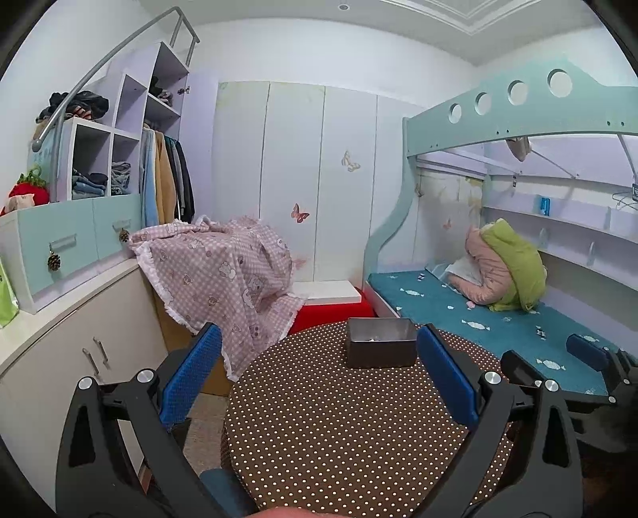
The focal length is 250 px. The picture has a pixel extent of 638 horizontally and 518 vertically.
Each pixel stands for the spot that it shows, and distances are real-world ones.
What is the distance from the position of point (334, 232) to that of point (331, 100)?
0.98 m

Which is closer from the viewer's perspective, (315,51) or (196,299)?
(196,299)

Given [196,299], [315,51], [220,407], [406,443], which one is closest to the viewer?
[406,443]

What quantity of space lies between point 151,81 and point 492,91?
177.7 centimetres

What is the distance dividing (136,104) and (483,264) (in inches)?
86.47

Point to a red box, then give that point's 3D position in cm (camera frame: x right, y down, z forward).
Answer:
[335,310], at (10.5, 33.9, 150.4)

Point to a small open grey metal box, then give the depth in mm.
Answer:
[380, 343], 429 mm

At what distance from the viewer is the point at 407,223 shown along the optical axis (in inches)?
70.76

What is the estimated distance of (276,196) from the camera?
161.9 centimetres

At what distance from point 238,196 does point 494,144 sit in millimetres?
2225

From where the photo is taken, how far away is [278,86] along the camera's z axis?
141.5 centimetres

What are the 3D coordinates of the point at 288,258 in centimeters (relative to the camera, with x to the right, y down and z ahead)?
(-18.2, 0.8, 146.1)

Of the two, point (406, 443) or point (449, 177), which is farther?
point (449, 177)

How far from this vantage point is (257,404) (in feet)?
1.12

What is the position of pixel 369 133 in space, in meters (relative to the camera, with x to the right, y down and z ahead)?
(0.366, -0.895, 1.595)

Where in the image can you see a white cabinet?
(80, 343)

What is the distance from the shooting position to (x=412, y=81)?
1.53m

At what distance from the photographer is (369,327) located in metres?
0.48

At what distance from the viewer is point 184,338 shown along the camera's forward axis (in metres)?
1.00

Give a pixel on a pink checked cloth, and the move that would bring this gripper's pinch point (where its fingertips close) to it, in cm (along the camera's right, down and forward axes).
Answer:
[224, 271], offset (-37.4, 2.3, 78.7)

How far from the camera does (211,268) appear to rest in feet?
2.98

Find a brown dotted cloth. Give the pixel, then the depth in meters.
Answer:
(338, 430), 0.298 meters
